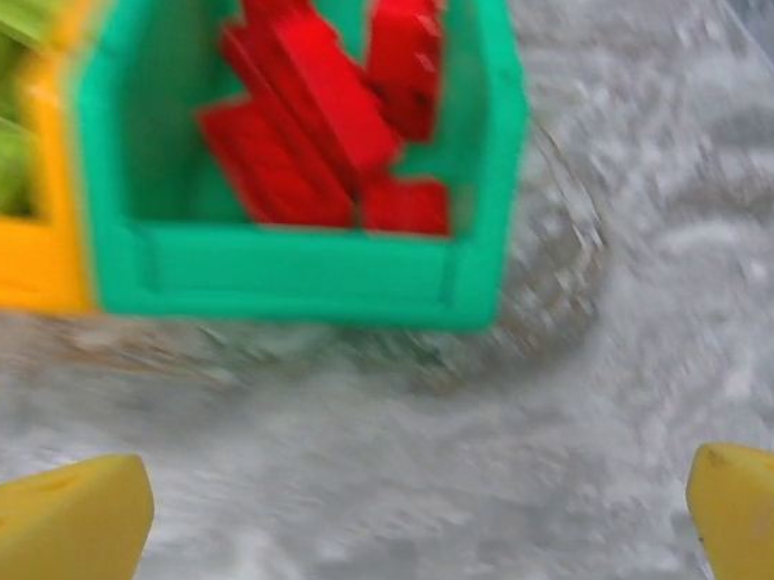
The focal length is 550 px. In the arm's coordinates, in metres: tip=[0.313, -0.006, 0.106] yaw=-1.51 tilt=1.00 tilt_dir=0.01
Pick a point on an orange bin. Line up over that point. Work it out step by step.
Orange bin: pixel (25, 264)
Where the gripper would land: (401, 534)
Offset right in the picture ~ -0.110 m
Offset up in the picture ~ 0.067 m
Picture right, in the arm's axes = (cos(yaw), sin(yaw)) = (cos(-1.51), sin(-1.51)) = (0.061, -0.998)
Picture up, in the arm's axes = (-sin(yaw), cos(yaw)) = (0.998, 0.061)
Move = offset right * picture right + offset up * picture up = -0.110 * (0.061, -0.998) + 0.067 * (0.998, 0.061) = (0.060, 0.114) m
New position = tip + move = (0.313, -0.006) + (0.060, 0.114) = (0.373, 0.108) m
Distance to move = sqrt(0.060**2 + 0.114**2) = 0.129 m
Already lined up (within 0.02 m)? 0.129 >= 0.02, so no
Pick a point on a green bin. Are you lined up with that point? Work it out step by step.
Green bin: pixel (179, 250)
Where the gripper would land: (401, 534)
Offset right in the picture ~ -0.066 m
Offset up in the picture ~ 0.070 m
Picture right, in the arm's axes = (cos(yaw), sin(yaw)) = (cos(-1.51), sin(-1.51)) = (0.061, -0.998)
Picture up, in the arm's axes = (-sin(yaw), cos(yaw)) = (0.998, 0.061)
Move = offset right * picture right + offset up * picture up = -0.066 * (0.061, -0.998) + 0.070 * (0.998, 0.061) = (0.066, 0.070) m
New position = tip + move = (0.313, -0.006) + (0.066, 0.070) = (0.379, 0.064) m
Distance to move = sqrt(0.066**2 + 0.070**2) = 0.096 m
Lined up (within 0.02 m)? 0.096 >= 0.02, so no
